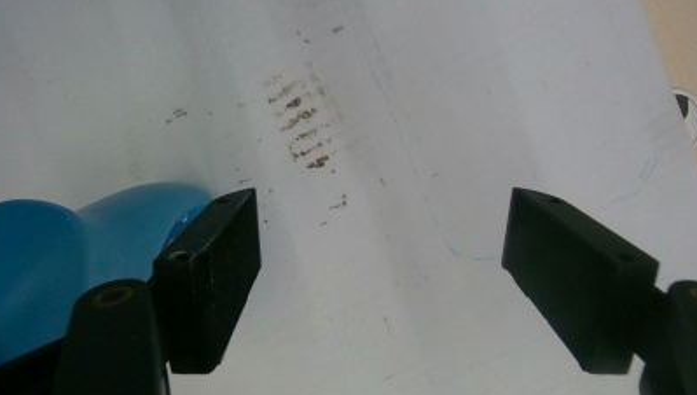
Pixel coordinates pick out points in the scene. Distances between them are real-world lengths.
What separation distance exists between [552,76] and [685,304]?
257mm

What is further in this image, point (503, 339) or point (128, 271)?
point (503, 339)

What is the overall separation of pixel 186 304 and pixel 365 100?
0.22 meters

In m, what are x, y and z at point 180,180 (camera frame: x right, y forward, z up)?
(-0.119, 0.268, 0.012)

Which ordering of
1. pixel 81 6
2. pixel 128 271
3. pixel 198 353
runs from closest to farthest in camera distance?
pixel 198 353, pixel 128 271, pixel 81 6

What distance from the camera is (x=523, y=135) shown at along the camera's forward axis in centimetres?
27.8

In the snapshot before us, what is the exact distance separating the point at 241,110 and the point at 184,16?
0.07m

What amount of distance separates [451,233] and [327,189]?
97mm

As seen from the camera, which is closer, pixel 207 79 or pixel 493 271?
pixel 207 79

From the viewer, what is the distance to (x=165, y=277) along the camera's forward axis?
68 millimetres

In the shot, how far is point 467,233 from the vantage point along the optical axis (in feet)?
0.92

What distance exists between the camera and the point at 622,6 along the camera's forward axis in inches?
10.83

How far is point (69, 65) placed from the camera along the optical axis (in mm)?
258

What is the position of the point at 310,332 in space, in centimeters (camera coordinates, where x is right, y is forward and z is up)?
(-2.8, 28.0, -10.0)

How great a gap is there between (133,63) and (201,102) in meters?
0.05

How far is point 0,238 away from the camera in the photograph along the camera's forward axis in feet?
0.39

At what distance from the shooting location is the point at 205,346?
0.238 feet

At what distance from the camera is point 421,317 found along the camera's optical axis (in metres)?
0.28

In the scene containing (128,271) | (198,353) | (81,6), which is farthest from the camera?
(81,6)

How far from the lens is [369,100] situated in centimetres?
27.0

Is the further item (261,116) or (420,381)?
(420,381)

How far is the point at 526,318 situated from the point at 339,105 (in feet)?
0.70

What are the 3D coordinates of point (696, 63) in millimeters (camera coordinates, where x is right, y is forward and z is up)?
(276, 300, 106)
